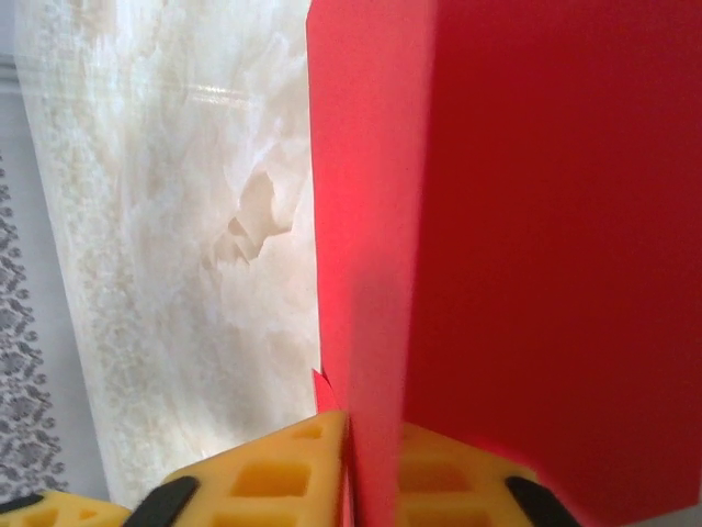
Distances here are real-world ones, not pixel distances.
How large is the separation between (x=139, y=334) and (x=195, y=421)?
0.097 meters

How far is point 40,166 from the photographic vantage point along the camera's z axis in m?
0.566

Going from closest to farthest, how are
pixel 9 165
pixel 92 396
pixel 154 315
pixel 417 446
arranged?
pixel 417 446, pixel 154 315, pixel 92 396, pixel 9 165

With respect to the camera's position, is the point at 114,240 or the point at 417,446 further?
the point at 114,240

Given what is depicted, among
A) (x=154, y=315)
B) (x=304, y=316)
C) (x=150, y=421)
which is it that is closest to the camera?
(x=304, y=316)

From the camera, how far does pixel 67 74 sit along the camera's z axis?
0.364 metres

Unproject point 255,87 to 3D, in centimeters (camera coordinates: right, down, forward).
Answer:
(-3.3, -6.3, 14.9)

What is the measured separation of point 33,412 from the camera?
0.559m

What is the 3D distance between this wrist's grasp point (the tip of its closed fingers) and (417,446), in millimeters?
24

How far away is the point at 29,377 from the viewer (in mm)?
566

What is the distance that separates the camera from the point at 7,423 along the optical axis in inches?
21.35

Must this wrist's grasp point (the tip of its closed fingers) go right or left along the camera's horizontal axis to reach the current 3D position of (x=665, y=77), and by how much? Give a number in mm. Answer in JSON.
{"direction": "right", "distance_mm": 49}

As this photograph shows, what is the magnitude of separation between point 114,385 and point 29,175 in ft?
1.334

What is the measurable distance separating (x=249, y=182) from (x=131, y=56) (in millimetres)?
144

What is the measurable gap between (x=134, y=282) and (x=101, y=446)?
0.340m

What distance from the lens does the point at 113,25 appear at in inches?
9.95

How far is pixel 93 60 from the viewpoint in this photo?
0.975 feet

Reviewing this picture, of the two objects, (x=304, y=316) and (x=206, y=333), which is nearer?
(x=304, y=316)

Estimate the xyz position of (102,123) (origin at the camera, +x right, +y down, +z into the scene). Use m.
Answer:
(-0.177, -0.103, 0.305)

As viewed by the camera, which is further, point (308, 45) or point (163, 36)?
point (163, 36)

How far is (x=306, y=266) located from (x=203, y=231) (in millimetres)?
80

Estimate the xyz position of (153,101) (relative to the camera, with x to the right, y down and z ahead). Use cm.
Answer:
(-10.4, -8.7, 22.4)

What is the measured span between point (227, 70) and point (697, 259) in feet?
0.514

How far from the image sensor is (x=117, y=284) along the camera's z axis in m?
0.339

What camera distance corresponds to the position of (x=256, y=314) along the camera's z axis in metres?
0.173

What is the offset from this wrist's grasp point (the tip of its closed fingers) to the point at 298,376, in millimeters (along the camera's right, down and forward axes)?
(-20, 4, 63)

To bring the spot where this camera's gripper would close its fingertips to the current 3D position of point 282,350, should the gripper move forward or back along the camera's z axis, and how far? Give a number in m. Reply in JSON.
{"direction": "forward", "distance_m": 0.069}
